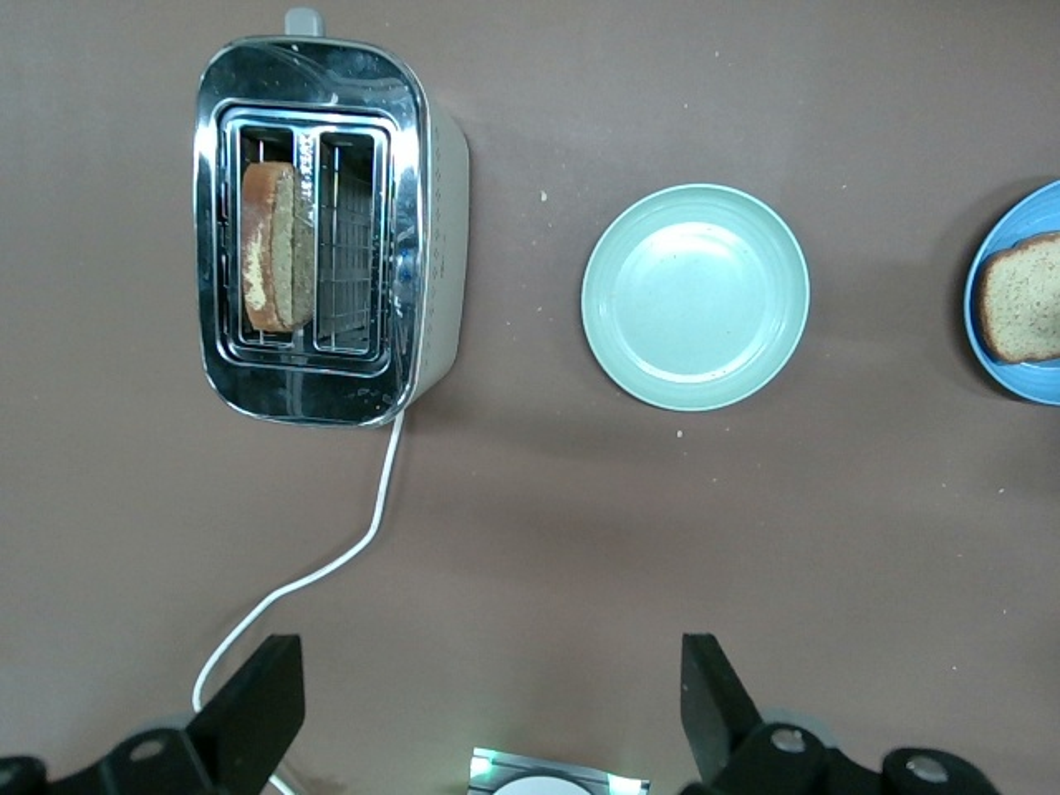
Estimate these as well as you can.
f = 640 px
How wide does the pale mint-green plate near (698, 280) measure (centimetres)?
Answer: 19.7 centimeters
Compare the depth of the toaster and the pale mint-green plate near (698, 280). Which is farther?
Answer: the pale mint-green plate
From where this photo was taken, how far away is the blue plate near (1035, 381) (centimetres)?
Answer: 57.0 centimeters
